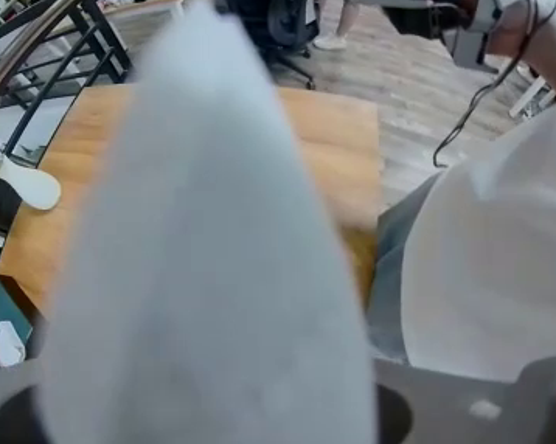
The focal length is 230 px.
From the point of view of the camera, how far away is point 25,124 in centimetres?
56.4

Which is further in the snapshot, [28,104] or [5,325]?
[28,104]

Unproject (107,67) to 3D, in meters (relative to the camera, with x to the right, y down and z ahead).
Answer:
(-1.007, -1.024, 1.081)

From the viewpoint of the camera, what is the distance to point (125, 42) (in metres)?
1.880

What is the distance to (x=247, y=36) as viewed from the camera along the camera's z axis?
1.238 meters

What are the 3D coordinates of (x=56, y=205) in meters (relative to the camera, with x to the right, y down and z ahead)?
(-0.611, -0.054, 0.471)

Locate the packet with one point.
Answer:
(216, 303)

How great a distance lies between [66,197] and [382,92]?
2088mm

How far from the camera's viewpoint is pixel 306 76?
1584mm

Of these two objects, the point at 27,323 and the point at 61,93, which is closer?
the point at 27,323

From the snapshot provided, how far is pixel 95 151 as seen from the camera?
0.536m

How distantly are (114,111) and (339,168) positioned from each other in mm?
689

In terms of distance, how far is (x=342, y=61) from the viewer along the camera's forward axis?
180.1 centimetres

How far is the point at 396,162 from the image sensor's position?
4.987 ft

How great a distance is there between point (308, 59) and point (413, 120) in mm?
933

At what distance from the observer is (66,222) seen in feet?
1.505

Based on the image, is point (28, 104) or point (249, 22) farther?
point (28, 104)

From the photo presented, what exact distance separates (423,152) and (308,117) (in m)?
1.348
